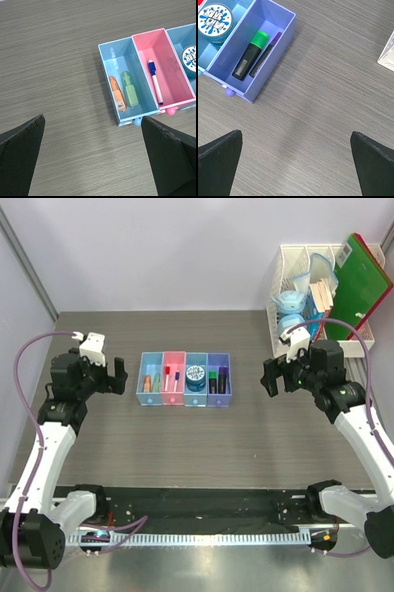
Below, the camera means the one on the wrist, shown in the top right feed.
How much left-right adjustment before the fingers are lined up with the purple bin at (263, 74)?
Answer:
Left 60 mm
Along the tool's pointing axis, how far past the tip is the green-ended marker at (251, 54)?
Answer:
237 mm
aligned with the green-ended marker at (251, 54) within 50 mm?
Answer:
No
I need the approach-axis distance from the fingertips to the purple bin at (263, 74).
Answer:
184 mm
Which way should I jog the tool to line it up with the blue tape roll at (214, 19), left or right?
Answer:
Left
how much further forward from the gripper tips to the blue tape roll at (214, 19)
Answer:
239 mm
